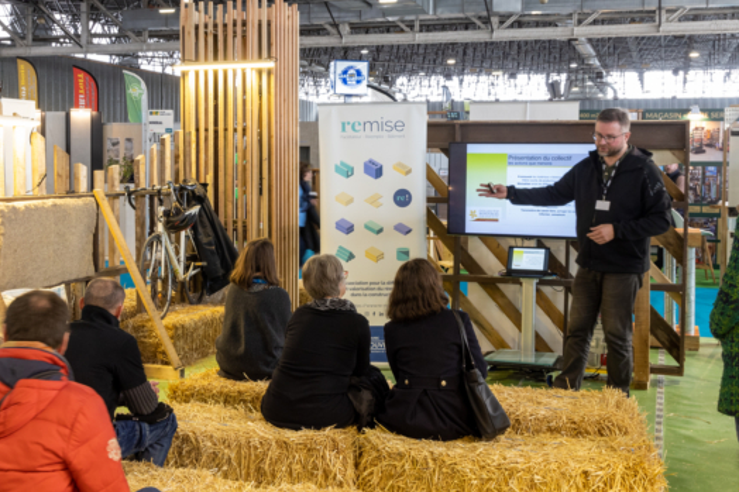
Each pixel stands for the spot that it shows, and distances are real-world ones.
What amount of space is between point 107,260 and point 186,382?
2.28 meters

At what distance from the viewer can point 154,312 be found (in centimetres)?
611

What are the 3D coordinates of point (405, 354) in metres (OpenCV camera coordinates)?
(0.15, 0.45, 3.69)

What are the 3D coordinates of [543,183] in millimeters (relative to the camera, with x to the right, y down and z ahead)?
(1201, -434, 6141)

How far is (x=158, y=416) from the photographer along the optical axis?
361 cm

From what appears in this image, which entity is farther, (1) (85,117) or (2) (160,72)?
(2) (160,72)

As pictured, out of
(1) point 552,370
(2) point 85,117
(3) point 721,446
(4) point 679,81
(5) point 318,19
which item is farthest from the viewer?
(4) point 679,81

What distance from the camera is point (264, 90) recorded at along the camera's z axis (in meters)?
7.74

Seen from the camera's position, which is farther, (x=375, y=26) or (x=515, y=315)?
(x=375, y=26)

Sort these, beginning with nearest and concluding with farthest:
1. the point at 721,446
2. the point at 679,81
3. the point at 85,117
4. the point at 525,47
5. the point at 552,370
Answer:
the point at 721,446 → the point at 552,370 → the point at 85,117 → the point at 525,47 → the point at 679,81

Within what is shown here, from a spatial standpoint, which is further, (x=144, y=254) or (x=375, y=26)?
(x=375, y=26)

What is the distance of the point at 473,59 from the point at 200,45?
1692 centimetres

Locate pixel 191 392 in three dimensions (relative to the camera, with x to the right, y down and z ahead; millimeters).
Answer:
(-946, 775, 4597)

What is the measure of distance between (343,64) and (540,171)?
28.6 ft

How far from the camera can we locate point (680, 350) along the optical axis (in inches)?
252

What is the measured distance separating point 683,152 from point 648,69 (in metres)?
21.2

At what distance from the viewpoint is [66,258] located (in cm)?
555

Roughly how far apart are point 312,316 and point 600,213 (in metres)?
2.15

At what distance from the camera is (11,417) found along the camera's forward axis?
6.82 ft

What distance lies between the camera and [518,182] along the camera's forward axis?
6.19 meters

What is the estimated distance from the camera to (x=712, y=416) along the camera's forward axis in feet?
18.3

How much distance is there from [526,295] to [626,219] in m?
1.46

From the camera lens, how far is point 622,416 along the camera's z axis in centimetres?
411
